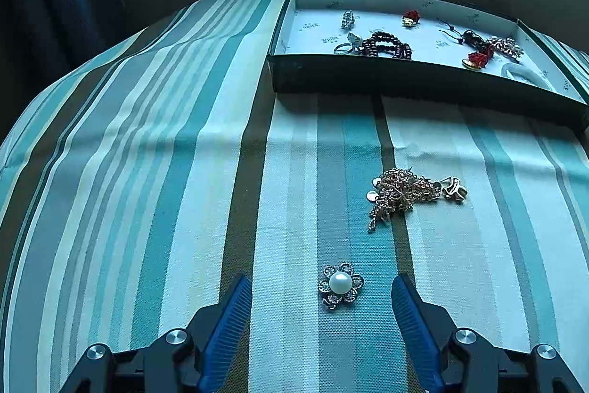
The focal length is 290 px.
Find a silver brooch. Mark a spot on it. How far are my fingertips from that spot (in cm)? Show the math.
Where the fingertips would meet: at (321, 284), depth: about 13.1 cm
Silver brooch: at (341, 285), depth: about 13.3 cm
Forward = object depth - fingertip depth = 13.3 - 13.1 = 0.2 cm
Right of the fingertips: about 1.0 cm
Down from the fingertips: about 0.1 cm
Total distance = sqrt(forward^2 + right^2 + down^2) = sqrt(0.2^2 + 1.0^2 + 0.1^2) = 1.0 cm
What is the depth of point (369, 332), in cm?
12.7
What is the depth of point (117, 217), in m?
0.155
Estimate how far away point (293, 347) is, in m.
0.123
